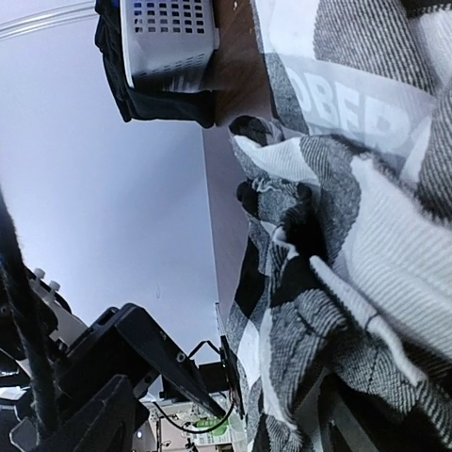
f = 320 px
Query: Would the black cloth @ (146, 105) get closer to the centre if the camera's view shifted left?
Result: Yes.
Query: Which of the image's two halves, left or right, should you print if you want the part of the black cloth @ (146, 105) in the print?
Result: Left.
